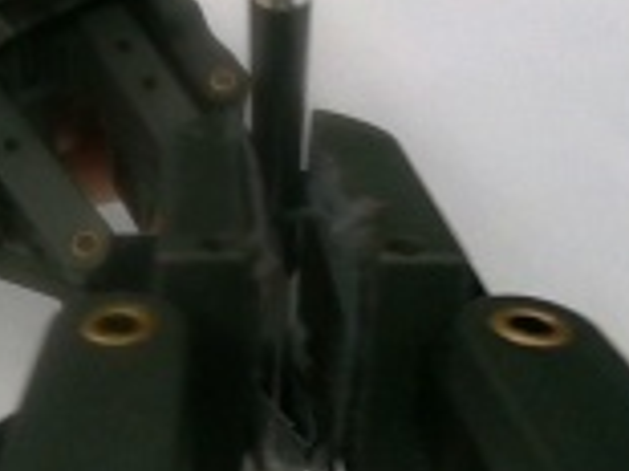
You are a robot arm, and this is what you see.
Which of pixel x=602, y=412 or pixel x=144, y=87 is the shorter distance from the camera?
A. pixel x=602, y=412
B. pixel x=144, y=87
A
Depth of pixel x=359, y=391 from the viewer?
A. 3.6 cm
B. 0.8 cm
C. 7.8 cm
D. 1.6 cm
C
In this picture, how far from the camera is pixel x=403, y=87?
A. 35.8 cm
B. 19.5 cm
A
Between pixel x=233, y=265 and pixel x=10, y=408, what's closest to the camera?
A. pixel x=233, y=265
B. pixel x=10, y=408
A
